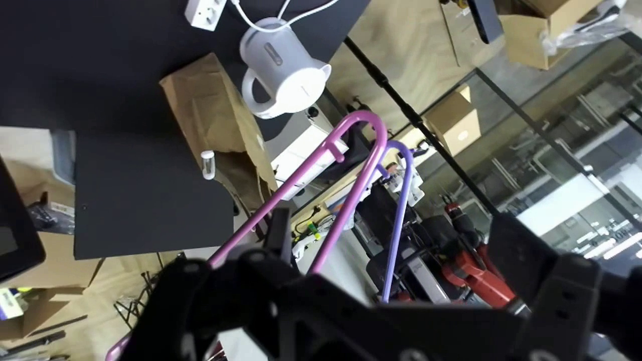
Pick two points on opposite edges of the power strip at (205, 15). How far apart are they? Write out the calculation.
Physical span ≈ 6.7 cm
Opposite edges: (185, 15), (220, 15)
Span in the image = 220 − 185 = 35 px
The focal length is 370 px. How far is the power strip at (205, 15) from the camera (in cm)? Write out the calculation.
Depth = focal length × physical span / span in the image = 370 × 6.7 / 35 = 70.8 cm
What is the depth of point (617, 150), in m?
4.170
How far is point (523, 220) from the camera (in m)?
2.956
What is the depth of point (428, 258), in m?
2.466
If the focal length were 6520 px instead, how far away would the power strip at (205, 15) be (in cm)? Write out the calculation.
Depth = focal length × physical span / span in the image = 6520 × 6.7 / 35 = 1248.1 cm
